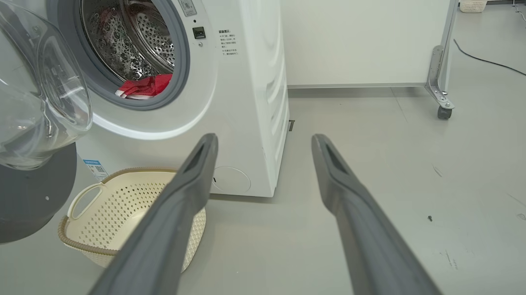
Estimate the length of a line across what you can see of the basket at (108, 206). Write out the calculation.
Real size ≈ 22.2 cm
Edge pixels: (77, 250), (137, 168)
Size in the image = √((137 - 77)² + (250 - 168)²) = 102 px
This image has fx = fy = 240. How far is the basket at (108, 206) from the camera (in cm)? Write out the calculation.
Distance = focal length · real size / size in the image = 240 · 22.2 / 102 = 52.2 cm
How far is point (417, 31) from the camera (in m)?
0.805
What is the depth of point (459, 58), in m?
1.176
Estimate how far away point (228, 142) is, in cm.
53.3
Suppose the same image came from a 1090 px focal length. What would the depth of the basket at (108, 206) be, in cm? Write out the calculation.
Distance = focal length · real size / size in the image = 1090 · 22.2 / 102 = 237.2 cm
